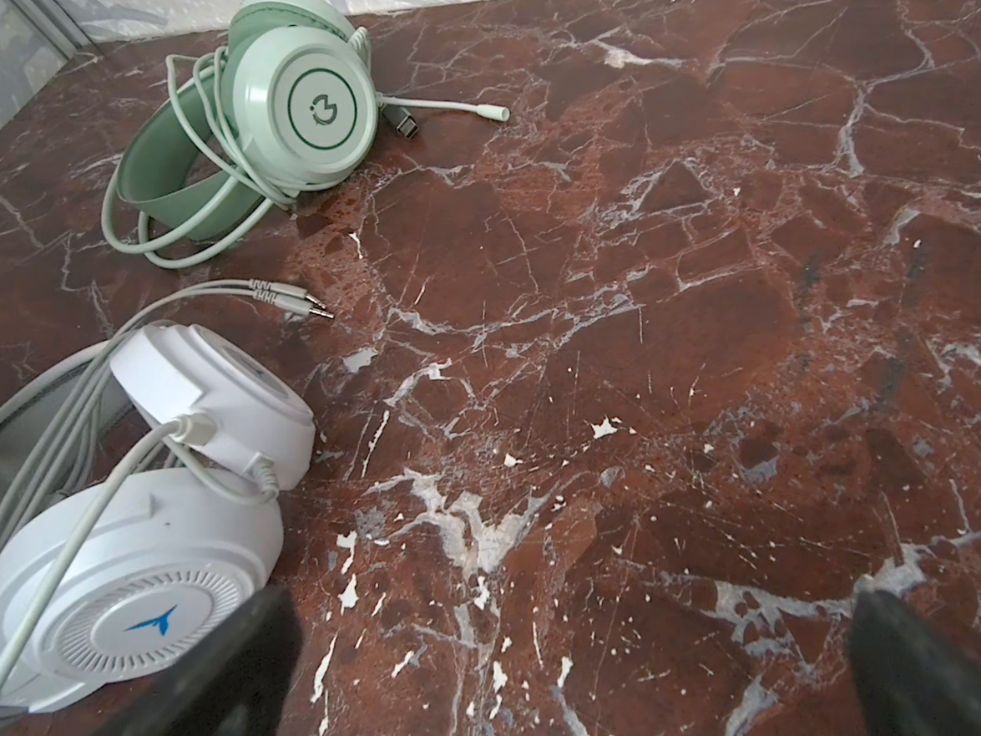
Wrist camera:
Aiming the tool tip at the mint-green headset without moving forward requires 18.1 cm left and 2.7 cm up.
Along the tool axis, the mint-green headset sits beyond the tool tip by 32.6 cm.
